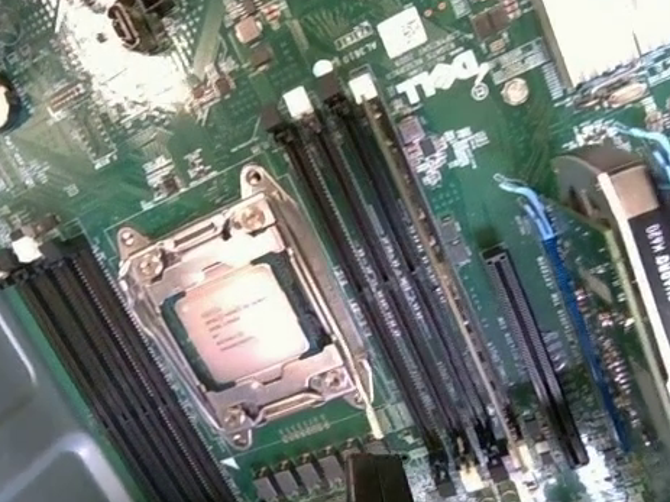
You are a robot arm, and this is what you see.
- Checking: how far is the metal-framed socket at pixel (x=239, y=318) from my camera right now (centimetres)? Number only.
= 21.5
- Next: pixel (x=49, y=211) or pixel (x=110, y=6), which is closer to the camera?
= pixel (x=110, y=6)
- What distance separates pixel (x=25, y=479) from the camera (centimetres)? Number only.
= 21.1
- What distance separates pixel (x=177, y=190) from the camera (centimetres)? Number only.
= 21.4
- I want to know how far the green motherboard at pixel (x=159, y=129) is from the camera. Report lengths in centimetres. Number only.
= 21.0
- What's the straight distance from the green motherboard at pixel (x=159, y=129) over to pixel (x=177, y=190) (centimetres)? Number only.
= 2.2
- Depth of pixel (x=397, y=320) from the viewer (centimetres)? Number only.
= 21.0
